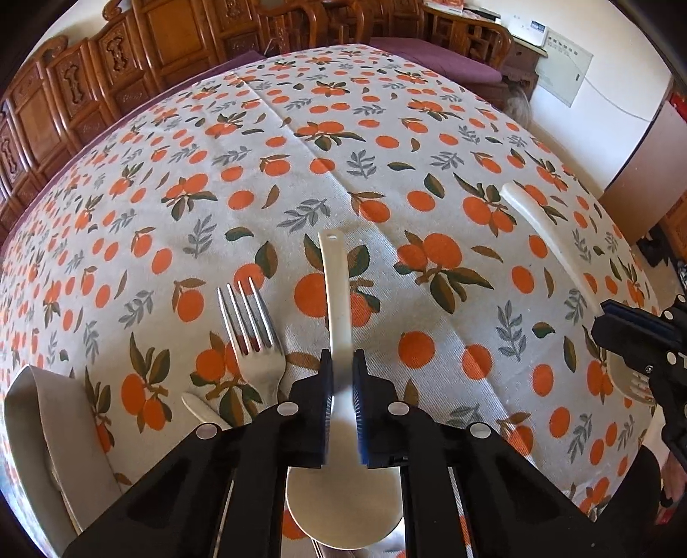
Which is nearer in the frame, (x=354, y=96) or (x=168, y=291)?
(x=168, y=291)

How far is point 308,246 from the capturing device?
16.4 cm

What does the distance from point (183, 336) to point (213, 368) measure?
0.099ft

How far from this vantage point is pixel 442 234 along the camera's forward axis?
6.63 inches

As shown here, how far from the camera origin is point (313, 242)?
165 mm

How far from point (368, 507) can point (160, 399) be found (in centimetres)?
13.2

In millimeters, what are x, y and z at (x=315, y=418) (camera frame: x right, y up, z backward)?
(-9, -41, -78)

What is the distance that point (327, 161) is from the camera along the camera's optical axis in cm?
19.9

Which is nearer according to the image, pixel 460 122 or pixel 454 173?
pixel 454 173

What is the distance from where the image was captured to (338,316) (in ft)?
0.404

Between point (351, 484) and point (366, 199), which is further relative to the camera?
point (366, 199)

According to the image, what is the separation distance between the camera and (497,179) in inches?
7.71

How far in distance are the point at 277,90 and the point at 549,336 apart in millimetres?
401

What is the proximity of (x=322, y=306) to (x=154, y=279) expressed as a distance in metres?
0.126

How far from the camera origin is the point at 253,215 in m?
0.175

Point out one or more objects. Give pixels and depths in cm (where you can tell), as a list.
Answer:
- metal fork [262,365]: 13.4 cm
- cream plastic spoon [339,301]: 12.5 cm
- grey utensil tray [39,412]

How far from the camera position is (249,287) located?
15.3 cm

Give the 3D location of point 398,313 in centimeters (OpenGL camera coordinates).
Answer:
(3.1, -1.2, -14.6)
